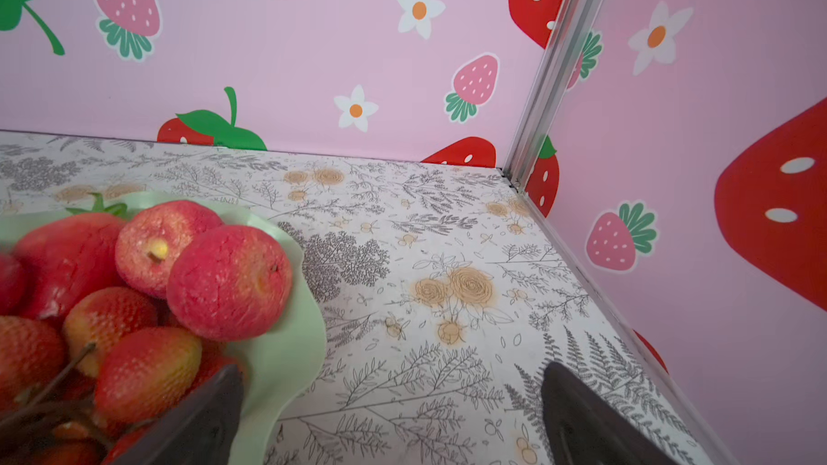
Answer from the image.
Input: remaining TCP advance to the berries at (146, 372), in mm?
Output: 23 mm.
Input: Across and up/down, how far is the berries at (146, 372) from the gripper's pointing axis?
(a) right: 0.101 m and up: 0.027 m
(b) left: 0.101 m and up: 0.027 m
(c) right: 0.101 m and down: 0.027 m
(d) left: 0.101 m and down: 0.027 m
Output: d
